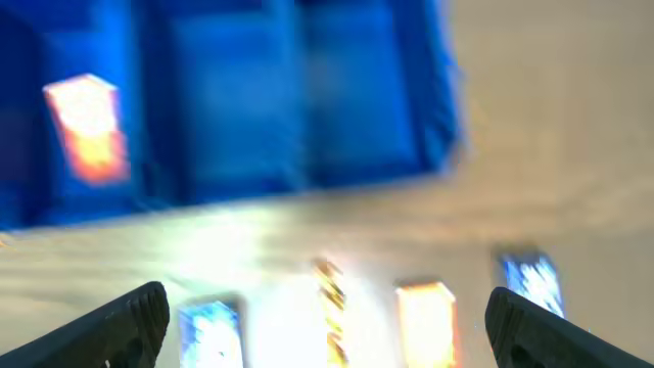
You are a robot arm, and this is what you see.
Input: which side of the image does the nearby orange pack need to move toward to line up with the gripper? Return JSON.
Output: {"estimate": "left"}
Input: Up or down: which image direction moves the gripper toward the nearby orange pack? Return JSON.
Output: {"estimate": "down"}
